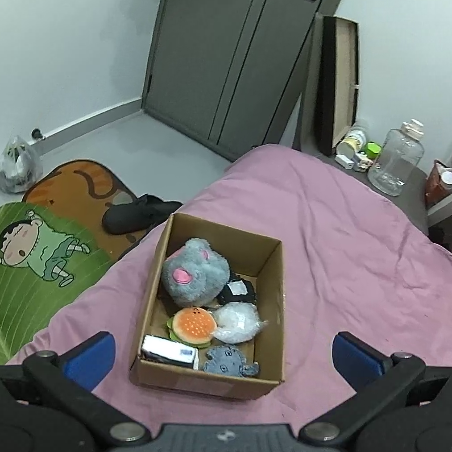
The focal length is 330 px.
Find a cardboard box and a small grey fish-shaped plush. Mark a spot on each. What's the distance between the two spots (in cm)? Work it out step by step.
Cardboard box: at (254, 256), depth ≈ 46.4 cm
Small grey fish-shaped plush: at (227, 361), depth ≈ 38.8 cm
Difference in the image plane ≈ 13.2 cm
Depth difference = 46.4 - 38.8 = 7.6 cm
Straight-line distance = sqrt(difference in the image plane^2 + depth difference^2) = sqrt(13.2^2 + 7.6^2) = 15.2 cm
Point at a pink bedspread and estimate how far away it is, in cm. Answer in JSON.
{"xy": [363, 272], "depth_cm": 57.6}
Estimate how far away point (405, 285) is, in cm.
58.5
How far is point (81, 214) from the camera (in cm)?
107.1
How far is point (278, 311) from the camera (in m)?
0.381
